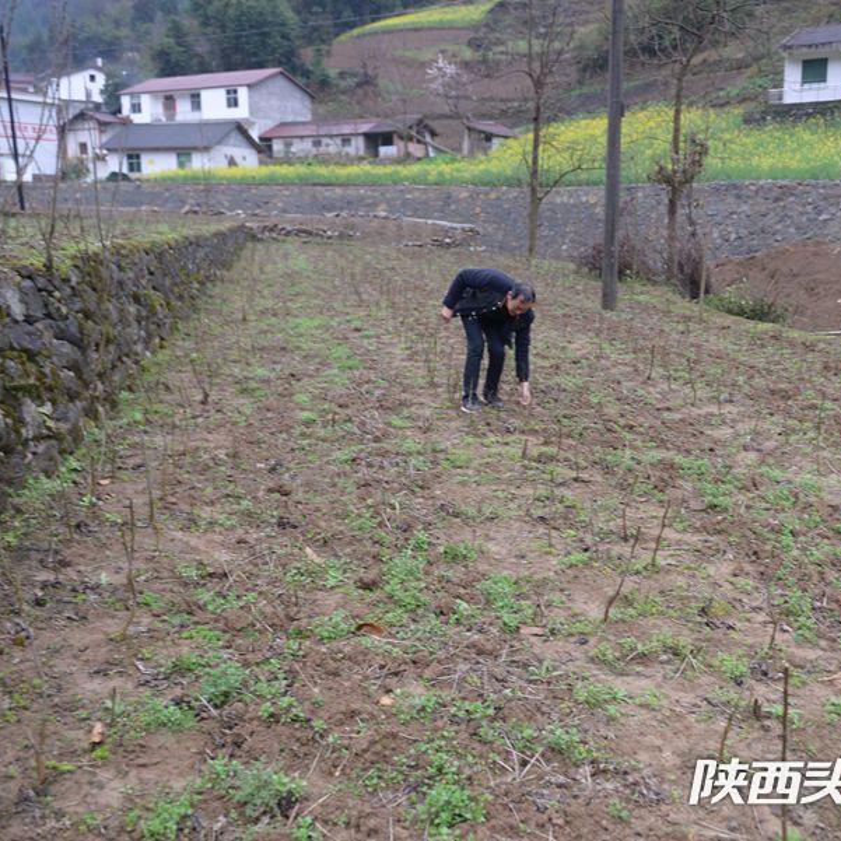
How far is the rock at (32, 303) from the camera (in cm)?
537.5
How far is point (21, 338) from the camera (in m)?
5.14
